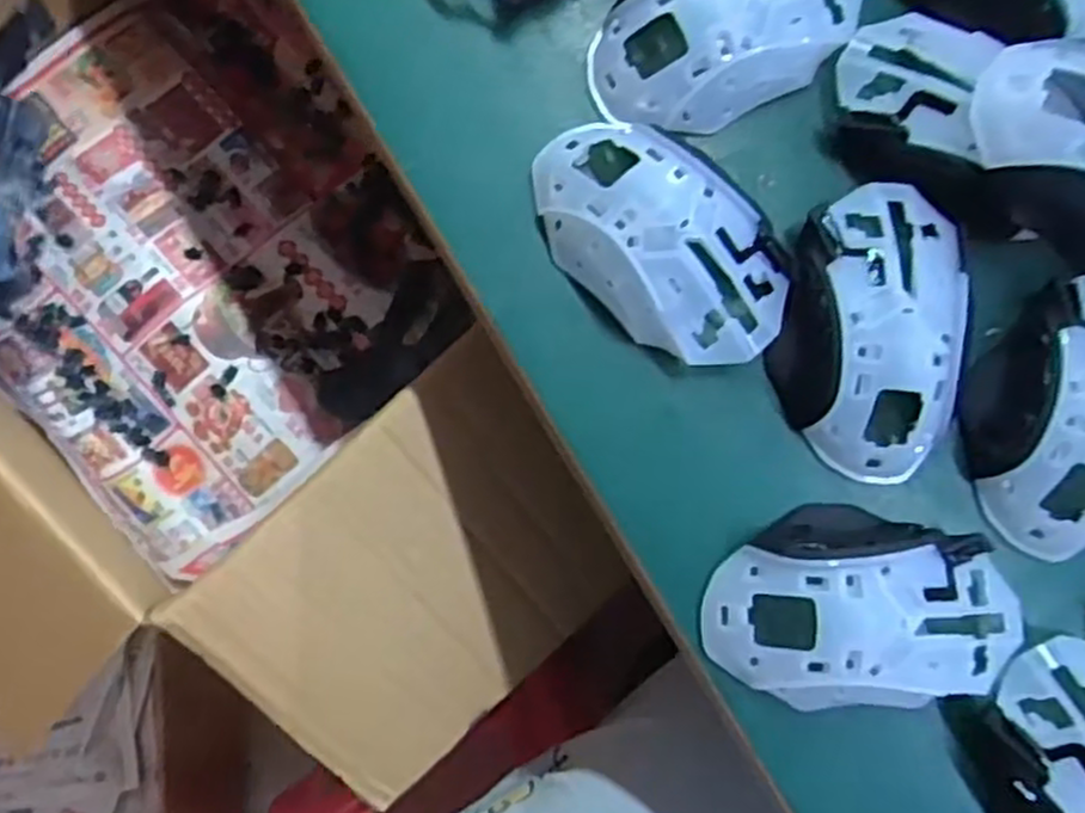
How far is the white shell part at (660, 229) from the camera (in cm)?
35.2
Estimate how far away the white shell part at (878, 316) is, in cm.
35.0
